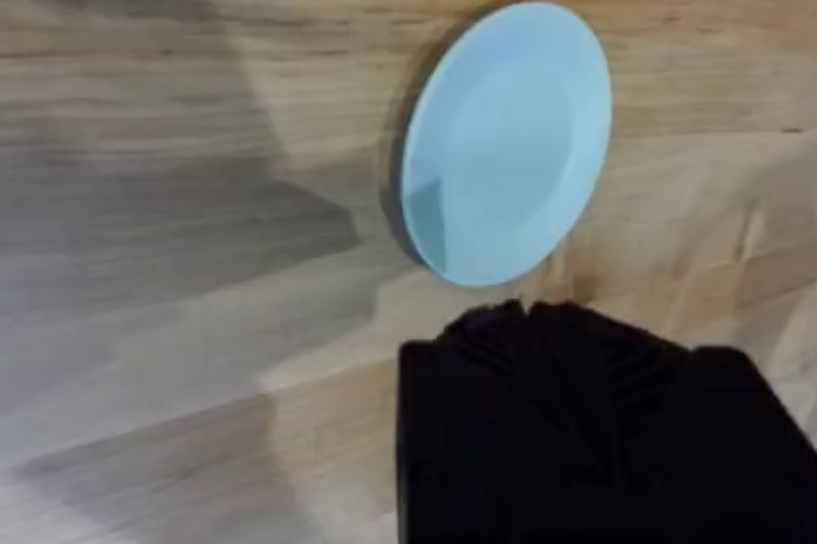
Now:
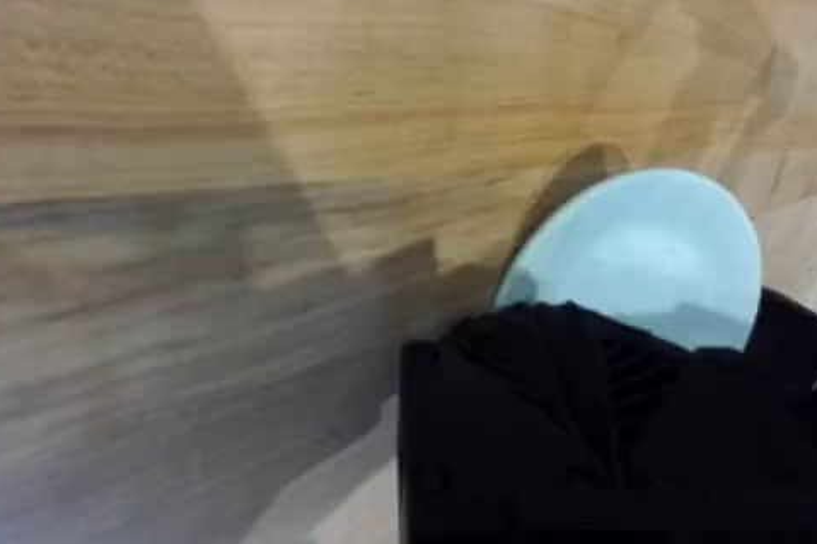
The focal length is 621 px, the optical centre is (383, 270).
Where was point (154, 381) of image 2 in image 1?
[79, 127]
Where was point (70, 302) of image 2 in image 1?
[6, 48]
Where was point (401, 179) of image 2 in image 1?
[295, 3]
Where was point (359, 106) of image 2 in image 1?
out of view
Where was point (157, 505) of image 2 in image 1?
[93, 232]
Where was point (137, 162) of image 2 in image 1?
out of view
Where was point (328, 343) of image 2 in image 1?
[237, 137]
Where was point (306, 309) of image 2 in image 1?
[211, 100]
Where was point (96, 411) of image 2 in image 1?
[34, 139]
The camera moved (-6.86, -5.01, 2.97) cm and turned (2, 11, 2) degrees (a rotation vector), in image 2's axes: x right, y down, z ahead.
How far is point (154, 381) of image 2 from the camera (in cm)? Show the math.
In image 1: (79, 127)
Lens distortion: small
With the camera's turn undone = (79, 127) rotated by (-2, -11, -2) degrees = (-88, 147)
Disparity in x = -88 - 154 = -242 px
Pixels from centre = -88 - 383 = -471 px
Depth = (focal length * move right - pixels from centre * move ahead) / disparity = (621 * (-6.86) - (-471) * 2.97) / (-242) = (-4260.06 - (-1398.87)) / (-242) = -2861.19 / (-242) = 11.8 cm
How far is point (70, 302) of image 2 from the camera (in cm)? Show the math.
In image 1: (6, 48)
Lens distortion: small
With the camera's turn undone = (6, 48) rotated by (-2, -11, -2) degrees = (-184, 57)
Disparity in x = -184 - 70 = -254 px
Pixels from centre = -184 - 383 = -567 px
Depth = (focal length * move right - pixels from centre * move ahead) / disparity = (621 * (-6.86) - (-567) * 2.97) / (-254) = (-4260.06 - (-1683.99)) / (-254) = -2576.07 / (-254) = 10.1 cm
